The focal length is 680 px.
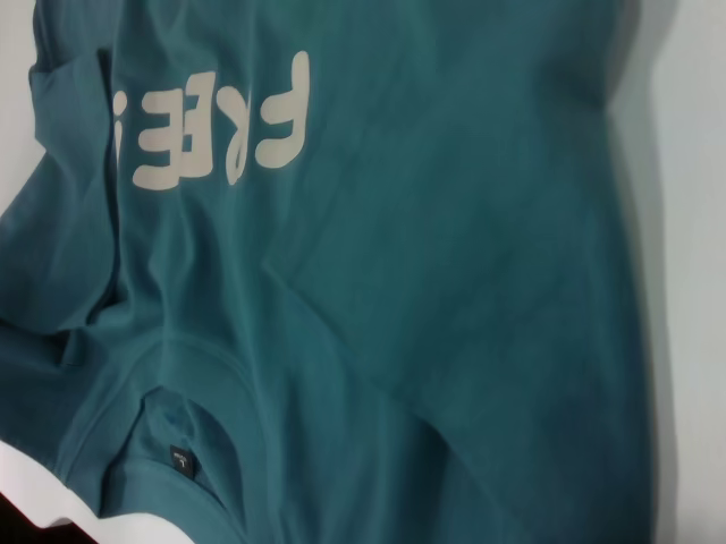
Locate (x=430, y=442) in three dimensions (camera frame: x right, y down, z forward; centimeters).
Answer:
(2.0, 5.6, 23.0)

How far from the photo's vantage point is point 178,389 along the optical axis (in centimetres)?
32.9

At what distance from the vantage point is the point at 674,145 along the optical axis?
0.184 metres

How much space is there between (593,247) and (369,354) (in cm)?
9.1

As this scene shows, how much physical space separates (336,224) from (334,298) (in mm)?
28

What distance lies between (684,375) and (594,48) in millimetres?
93

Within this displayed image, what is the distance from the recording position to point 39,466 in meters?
0.479

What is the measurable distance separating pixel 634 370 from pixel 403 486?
9.2 centimetres

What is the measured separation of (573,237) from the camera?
196 millimetres

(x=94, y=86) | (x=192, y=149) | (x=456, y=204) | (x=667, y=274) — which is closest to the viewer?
(x=667, y=274)

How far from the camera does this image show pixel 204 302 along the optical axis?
32.8 cm

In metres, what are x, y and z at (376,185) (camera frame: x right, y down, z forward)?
(0.002, -0.033, 0.251)

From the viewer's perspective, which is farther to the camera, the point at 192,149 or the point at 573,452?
the point at 192,149

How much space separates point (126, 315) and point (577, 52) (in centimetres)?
27.5

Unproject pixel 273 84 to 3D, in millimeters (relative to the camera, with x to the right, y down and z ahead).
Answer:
(-42, -85, 305)

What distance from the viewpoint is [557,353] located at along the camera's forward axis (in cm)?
19.8

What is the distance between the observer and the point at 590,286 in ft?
0.634

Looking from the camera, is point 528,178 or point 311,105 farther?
point 311,105

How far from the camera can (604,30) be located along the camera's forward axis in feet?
0.638

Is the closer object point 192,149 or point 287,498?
point 287,498

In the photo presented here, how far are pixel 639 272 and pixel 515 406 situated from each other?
53 mm

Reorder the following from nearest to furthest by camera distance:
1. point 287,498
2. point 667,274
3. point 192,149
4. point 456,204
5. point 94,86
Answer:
point 667,274 → point 456,204 → point 287,498 → point 192,149 → point 94,86

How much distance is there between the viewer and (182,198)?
350 millimetres
